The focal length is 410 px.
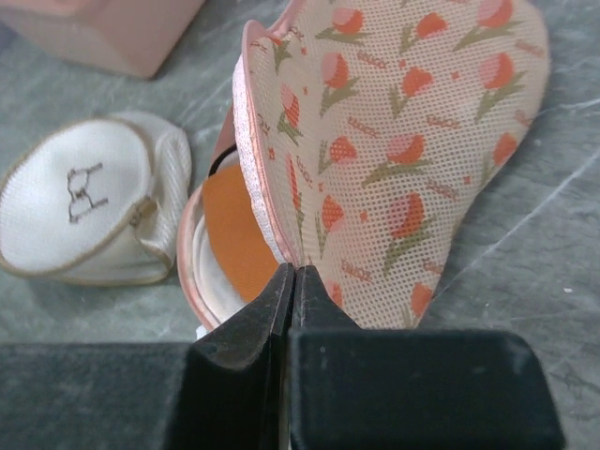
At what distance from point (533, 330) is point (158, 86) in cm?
41.1

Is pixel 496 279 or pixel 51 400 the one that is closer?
pixel 51 400

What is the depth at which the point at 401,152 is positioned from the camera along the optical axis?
10.05 inches

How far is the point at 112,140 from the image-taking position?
1.243 feet

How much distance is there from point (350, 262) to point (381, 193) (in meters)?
0.05

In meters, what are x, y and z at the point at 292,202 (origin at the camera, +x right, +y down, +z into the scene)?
(-0.003, -0.009, 0.167)

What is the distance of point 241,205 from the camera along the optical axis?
0.954 ft

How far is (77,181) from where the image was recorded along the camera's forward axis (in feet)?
1.22

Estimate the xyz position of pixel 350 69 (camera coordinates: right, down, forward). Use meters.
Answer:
(0.033, -0.101, 0.263)

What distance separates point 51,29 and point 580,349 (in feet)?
1.69

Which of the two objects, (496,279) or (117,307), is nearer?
(496,279)

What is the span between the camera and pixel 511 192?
277mm

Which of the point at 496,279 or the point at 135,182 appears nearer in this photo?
the point at 496,279

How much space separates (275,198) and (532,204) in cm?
20.3

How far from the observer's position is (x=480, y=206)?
0.28 metres

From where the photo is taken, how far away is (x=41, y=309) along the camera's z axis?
371mm

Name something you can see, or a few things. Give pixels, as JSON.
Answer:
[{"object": "tulip-print mesh case", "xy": [397, 160]}]

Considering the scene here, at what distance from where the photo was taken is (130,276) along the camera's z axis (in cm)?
34.5
